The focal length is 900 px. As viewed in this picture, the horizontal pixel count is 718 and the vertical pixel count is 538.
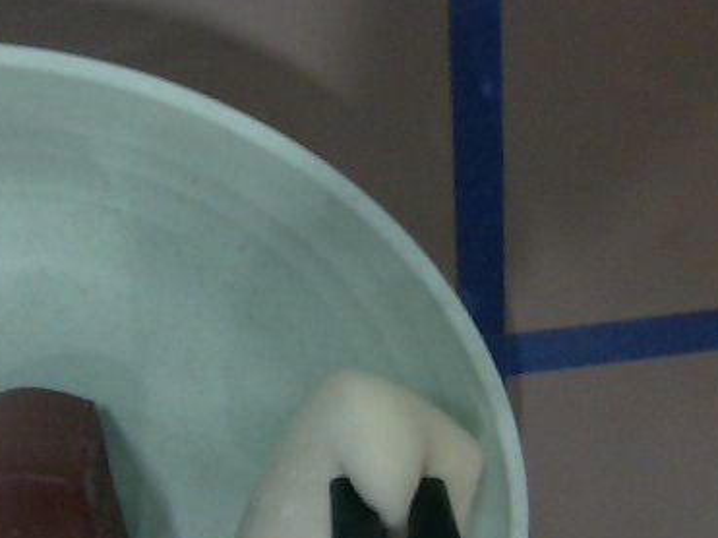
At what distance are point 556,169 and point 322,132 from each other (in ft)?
0.154

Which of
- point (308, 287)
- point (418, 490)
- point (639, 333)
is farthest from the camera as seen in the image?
point (639, 333)

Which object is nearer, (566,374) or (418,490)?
(418,490)

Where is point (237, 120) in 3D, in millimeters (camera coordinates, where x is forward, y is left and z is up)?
(138, 19, 23)

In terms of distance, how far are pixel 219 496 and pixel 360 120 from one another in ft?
0.276

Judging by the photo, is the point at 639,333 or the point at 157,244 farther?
the point at 639,333

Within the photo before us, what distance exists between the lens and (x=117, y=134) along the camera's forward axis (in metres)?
0.152

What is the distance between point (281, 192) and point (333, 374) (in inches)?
1.56

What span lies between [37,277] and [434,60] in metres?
0.085

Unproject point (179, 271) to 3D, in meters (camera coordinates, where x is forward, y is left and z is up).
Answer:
(0.171, 0.035, -0.001)

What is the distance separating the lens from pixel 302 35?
16.0 centimetres

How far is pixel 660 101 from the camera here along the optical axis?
6.87 inches

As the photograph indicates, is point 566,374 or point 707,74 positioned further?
point 566,374

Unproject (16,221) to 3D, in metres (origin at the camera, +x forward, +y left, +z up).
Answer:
(0.163, 0.063, 0.009)

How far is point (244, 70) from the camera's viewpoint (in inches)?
6.34

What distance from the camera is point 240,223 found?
16.6 cm

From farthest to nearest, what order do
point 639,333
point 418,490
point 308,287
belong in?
point 639,333 → point 308,287 → point 418,490

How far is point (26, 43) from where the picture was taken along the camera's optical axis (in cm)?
15.4

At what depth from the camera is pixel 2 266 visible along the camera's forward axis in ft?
0.544

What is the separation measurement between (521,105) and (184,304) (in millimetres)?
75

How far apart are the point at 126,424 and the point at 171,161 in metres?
0.058

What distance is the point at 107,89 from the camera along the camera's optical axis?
0.136m

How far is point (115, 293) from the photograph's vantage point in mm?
171
